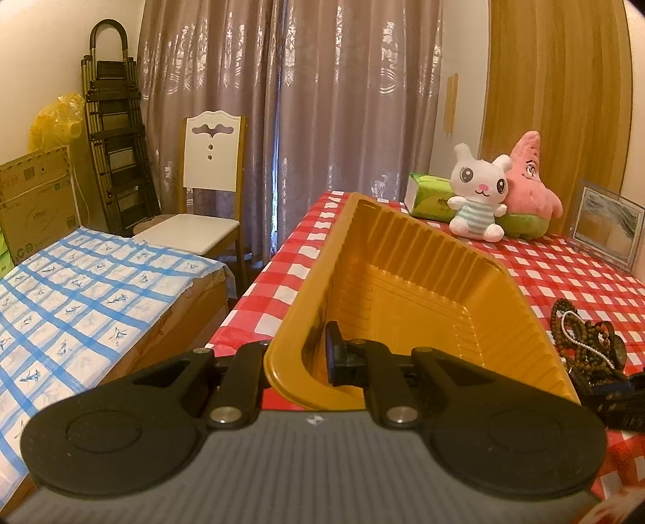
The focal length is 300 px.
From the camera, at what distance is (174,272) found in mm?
849

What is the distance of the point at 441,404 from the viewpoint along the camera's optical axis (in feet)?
0.211

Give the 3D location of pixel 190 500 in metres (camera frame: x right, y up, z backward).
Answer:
(-0.021, -0.041, -0.034)

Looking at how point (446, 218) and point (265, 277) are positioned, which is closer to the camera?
point (265, 277)

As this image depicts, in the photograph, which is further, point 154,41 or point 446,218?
point 154,41

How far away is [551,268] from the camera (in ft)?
1.480

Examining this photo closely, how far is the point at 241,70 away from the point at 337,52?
1.767 ft

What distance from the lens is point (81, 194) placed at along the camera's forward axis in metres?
1.322

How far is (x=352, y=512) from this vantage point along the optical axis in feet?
0.112

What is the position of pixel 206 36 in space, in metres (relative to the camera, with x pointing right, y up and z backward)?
(-0.635, 1.275, -1.325)

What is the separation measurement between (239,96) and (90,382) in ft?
5.041

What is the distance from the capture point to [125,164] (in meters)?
1.698

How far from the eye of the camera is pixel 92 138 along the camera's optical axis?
52.14 inches

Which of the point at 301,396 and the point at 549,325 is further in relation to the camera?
the point at 549,325

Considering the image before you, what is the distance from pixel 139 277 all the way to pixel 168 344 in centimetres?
24.7

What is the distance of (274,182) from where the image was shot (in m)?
1.663

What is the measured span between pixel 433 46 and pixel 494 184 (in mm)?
1148
